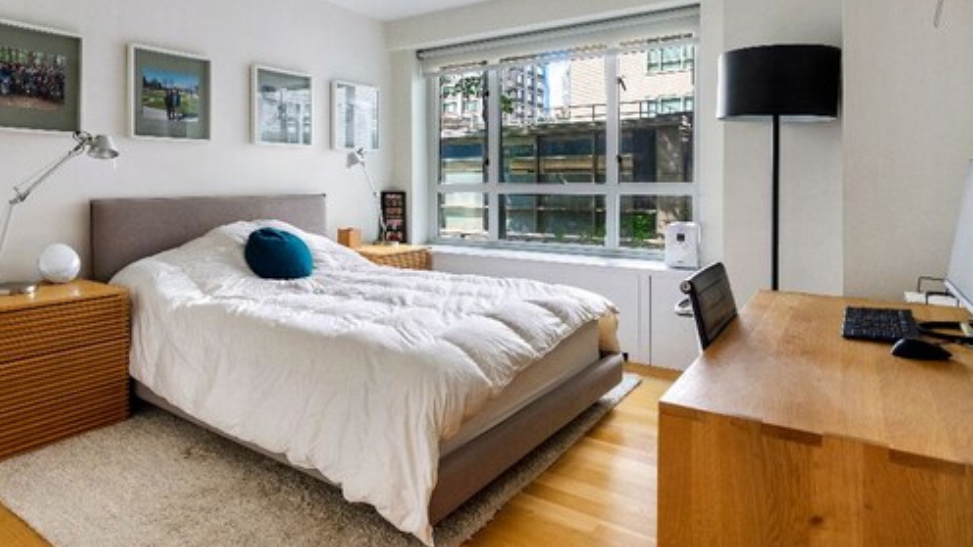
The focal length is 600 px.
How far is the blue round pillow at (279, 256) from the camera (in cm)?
332.2
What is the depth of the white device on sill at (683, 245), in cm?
379.5
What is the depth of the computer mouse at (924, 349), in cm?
140.3
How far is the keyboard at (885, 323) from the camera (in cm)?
166.7
